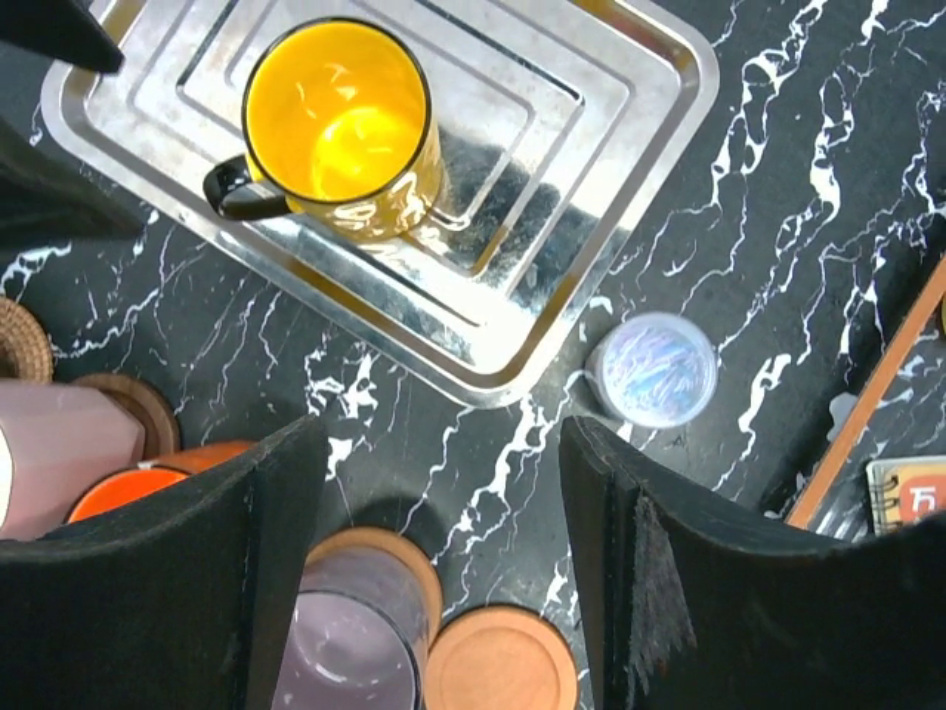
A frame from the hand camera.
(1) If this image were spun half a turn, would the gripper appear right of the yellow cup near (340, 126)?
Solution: no
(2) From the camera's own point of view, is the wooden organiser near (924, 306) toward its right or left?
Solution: right
